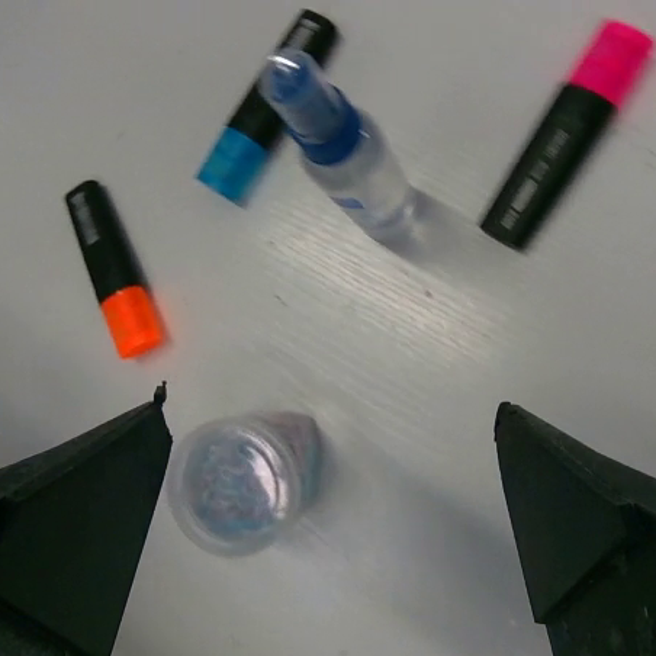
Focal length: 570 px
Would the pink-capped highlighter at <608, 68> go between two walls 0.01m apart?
nope
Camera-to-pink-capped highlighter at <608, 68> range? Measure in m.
0.244m
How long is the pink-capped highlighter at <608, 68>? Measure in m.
0.107m
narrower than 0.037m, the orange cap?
yep
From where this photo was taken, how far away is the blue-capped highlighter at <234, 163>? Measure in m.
0.292m
